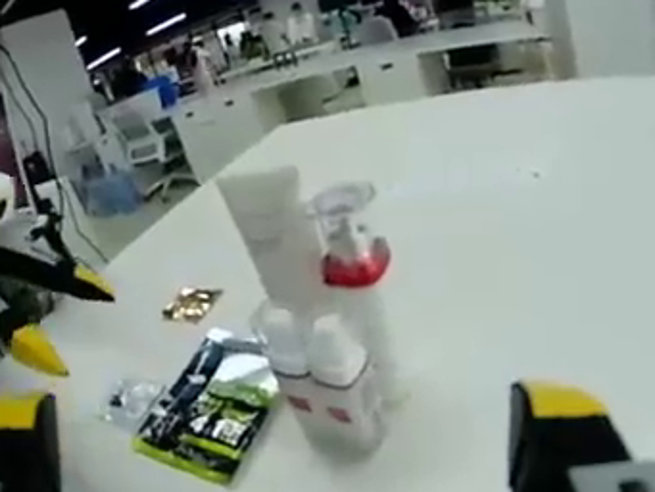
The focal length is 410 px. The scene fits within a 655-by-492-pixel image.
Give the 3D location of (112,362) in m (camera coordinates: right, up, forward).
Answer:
(-0.248, -0.142, 0.412)

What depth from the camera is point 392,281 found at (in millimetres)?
419

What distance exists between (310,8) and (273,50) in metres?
0.802

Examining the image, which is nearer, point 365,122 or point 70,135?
point 365,122

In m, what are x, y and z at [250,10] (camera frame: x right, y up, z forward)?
(-0.987, 3.202, 4.757)

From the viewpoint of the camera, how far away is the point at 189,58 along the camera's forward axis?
15.230 feet

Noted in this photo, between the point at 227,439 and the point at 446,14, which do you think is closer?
the point at 227,439

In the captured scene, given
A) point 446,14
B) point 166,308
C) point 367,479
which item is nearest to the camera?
point 367,479

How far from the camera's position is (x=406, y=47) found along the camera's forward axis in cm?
254.8

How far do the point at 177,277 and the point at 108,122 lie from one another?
136.89 inches

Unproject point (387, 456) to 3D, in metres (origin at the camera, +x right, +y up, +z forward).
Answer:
(0.044, -0.145, 0.249)

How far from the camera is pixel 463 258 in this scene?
0.417 metres

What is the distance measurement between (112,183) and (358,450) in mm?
3608

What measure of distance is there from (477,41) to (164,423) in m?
2.568

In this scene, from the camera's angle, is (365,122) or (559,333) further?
(365,122)

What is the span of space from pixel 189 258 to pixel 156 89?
3.462 meters

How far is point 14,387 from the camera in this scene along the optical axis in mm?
396

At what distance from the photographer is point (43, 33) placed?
10.700 feet

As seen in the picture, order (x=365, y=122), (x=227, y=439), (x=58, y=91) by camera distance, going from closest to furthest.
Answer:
(x=227, y=439) → (x=365, y=122) → (x=58, y=91)

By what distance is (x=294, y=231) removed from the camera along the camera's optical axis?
24.6 centimetres

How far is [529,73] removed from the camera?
307.6 cm

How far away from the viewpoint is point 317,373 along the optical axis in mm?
221

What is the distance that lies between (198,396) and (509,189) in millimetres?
456
